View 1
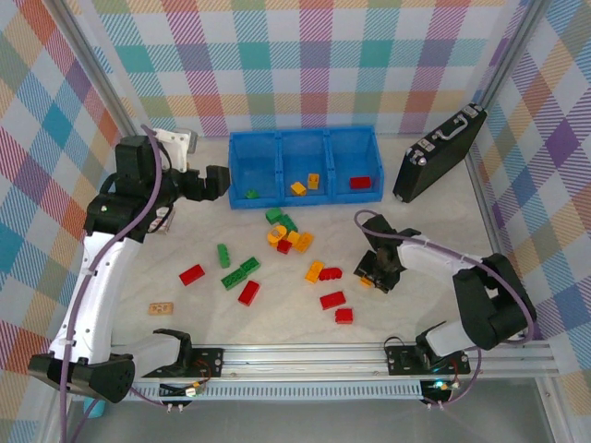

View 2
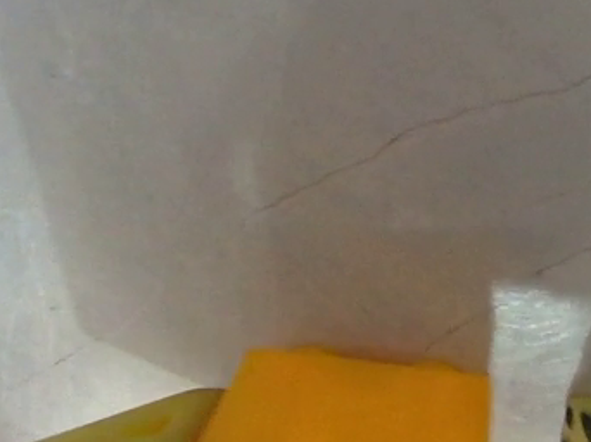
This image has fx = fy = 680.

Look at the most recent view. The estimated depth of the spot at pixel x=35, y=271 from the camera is 4.0 inches.
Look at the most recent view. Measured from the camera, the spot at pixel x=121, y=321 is 4.0 inches away.
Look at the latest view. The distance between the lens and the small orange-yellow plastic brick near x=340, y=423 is 3.1 inches.
